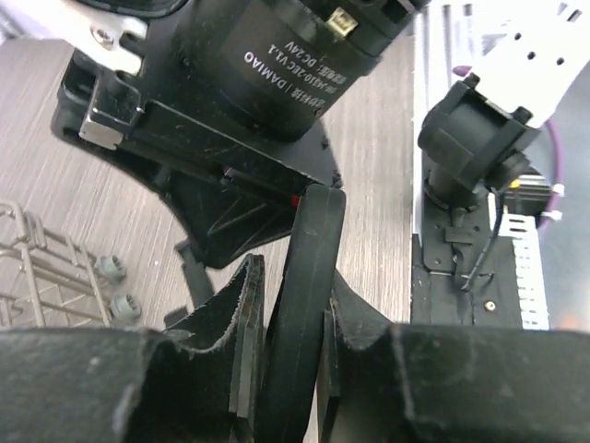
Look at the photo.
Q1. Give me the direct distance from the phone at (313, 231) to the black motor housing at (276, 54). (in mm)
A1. They're about 50 millimetres apart.

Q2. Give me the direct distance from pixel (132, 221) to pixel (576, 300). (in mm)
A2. They're about 498 millimetres apart.

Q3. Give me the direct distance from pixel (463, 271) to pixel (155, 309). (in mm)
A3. They're about 334 millimetres apart.

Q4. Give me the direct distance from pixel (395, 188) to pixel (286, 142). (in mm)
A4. They're about 331 millimetres apart.

